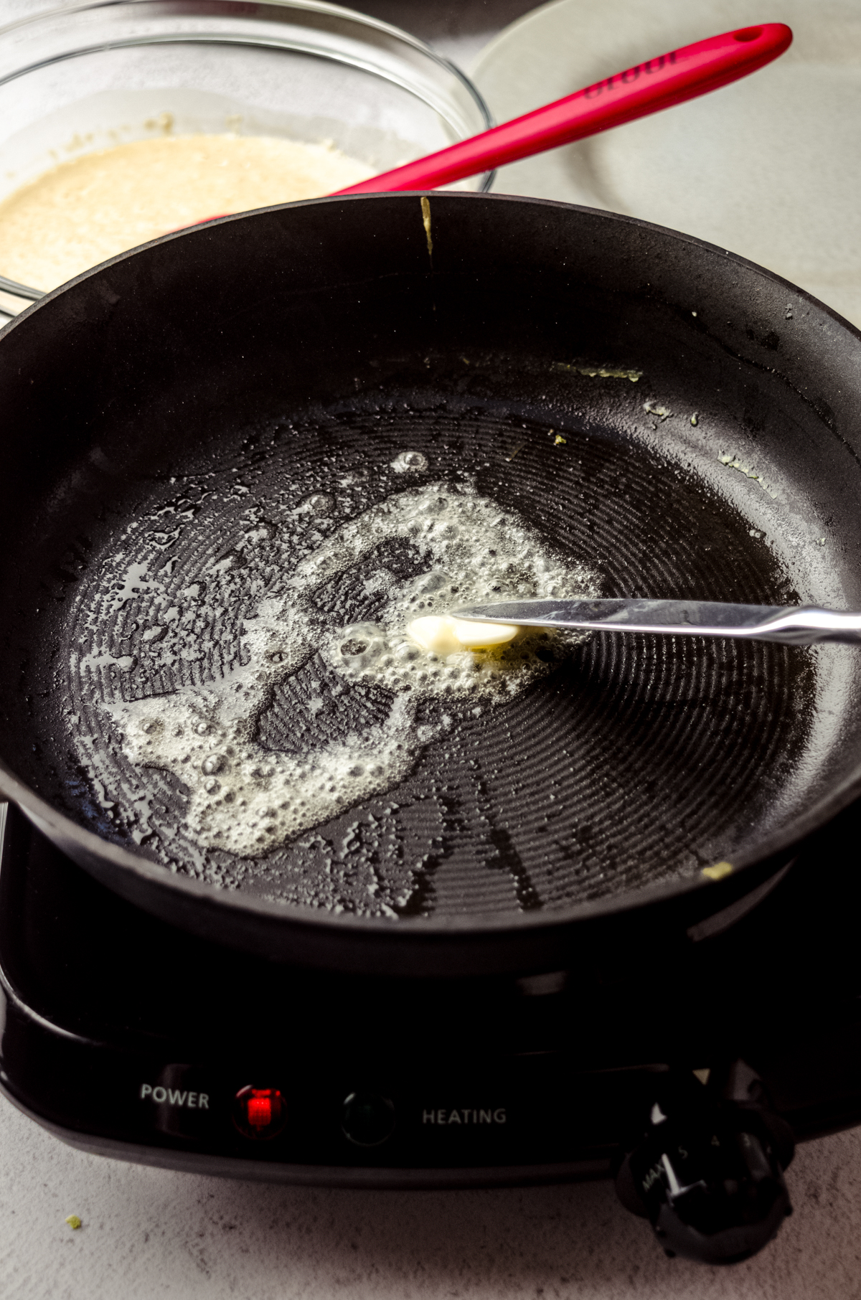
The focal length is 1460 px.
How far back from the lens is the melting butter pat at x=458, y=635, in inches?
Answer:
16.7
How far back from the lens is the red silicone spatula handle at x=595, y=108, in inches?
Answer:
20.4
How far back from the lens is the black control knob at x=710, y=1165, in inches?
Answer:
12.7
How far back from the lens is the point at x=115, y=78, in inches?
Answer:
24.2
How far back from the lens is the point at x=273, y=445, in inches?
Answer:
19.3
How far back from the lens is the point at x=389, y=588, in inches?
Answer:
17.6
